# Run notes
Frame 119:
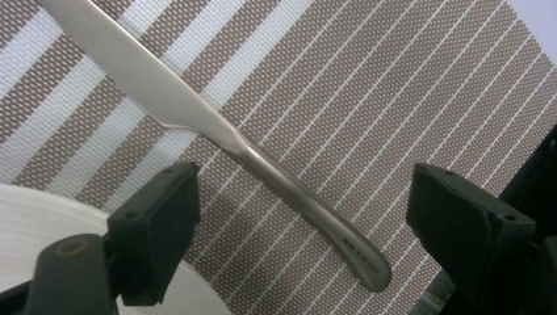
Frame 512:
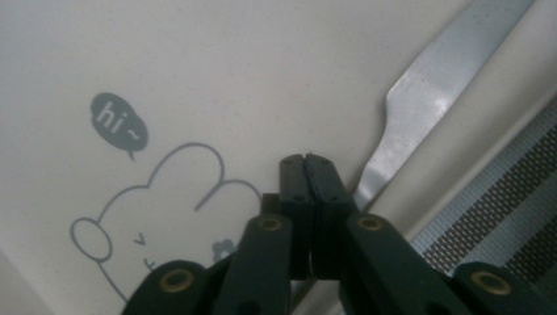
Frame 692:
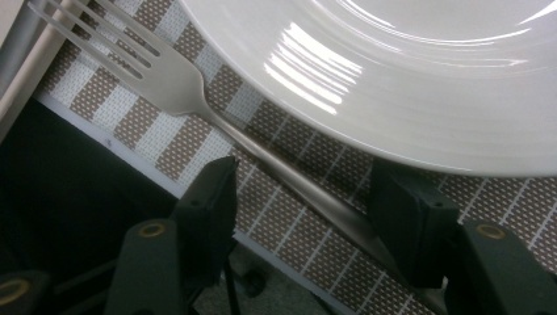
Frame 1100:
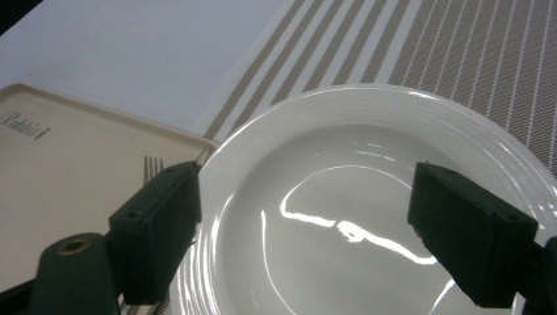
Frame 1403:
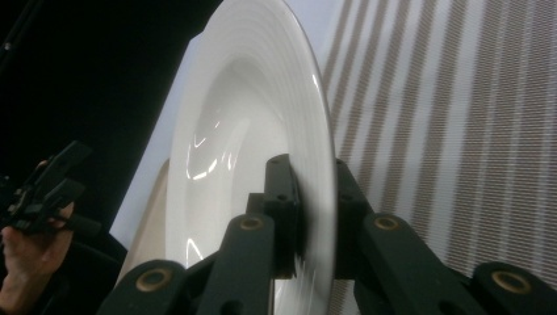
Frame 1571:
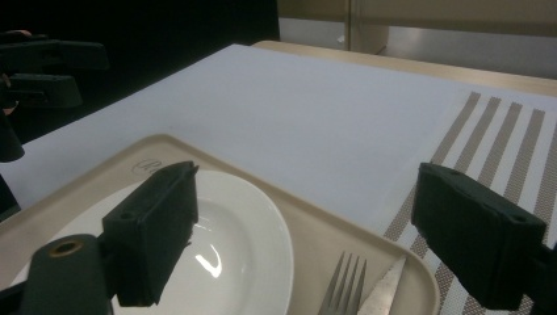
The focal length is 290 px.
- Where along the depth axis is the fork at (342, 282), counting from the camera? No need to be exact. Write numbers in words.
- twenty-one centimetres
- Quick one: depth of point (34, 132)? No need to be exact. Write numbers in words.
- forty-seven centimetres
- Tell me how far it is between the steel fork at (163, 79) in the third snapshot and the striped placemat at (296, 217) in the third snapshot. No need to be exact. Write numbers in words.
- eight centimetres
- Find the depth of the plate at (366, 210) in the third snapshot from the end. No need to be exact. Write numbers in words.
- nineteen centimetres
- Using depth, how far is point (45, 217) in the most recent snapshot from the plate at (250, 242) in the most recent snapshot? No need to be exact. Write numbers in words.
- twenty-four centimetres
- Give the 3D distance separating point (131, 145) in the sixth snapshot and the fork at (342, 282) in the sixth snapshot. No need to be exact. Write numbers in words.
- thirty-one centimetres
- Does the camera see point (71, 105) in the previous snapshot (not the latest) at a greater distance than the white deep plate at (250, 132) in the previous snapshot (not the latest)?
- yes
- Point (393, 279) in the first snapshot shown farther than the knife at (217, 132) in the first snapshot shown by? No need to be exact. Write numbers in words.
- three centimetres
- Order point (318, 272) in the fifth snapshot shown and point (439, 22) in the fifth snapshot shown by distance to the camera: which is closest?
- point (318, 272) in the fifth snapshot shown
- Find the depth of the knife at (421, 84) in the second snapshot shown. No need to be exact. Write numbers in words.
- eleven centimetres
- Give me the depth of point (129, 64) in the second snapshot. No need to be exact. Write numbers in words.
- thirteen centimetres
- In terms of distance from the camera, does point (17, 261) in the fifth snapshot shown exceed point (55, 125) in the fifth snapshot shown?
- no
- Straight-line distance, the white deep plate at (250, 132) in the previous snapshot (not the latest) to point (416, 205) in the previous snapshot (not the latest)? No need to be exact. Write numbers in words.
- twelve centimetres
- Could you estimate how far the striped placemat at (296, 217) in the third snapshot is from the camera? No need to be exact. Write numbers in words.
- eleven centimetres
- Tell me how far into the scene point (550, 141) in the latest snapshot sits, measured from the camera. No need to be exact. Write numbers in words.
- thirty centimetres
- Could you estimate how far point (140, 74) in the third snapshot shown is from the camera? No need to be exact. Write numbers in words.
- twelve centimetres
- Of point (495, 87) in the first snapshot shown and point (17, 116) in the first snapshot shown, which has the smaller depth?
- point (17, 116) in the first snapshot shown
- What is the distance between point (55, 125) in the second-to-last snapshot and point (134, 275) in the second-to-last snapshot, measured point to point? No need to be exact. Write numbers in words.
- eighty-six centimetres
